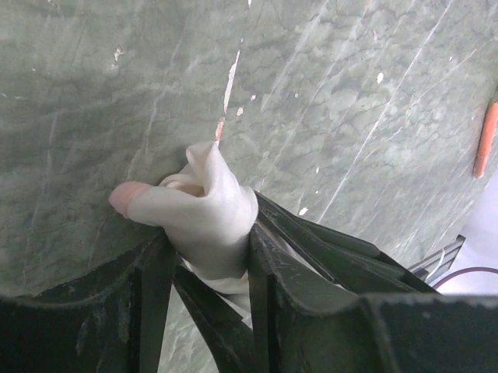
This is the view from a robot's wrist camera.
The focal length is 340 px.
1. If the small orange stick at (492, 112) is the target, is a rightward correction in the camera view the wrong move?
no
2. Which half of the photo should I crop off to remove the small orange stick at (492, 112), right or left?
right
